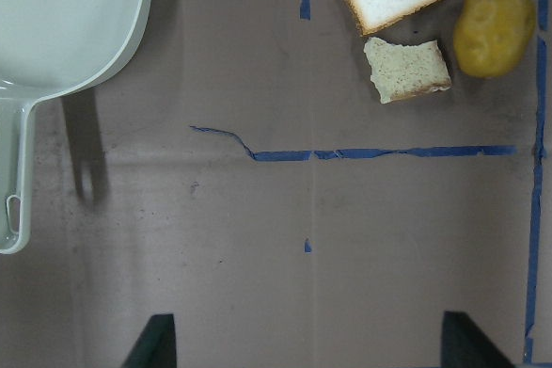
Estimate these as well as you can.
Question: how to center the jaws on the white dustpan at <60, 6>? left or right, up or down, how much
Report lengths in centimeters. A rough figure will do.
Answer: left 22 cm, then up 18 cm

Question: Measured only along the gripper's pointing direction, how far away from the fingertips is the white dustpan at <60, 6>? Report lengths in centimeters. A rough figure will do.
Answer: about 29 cm

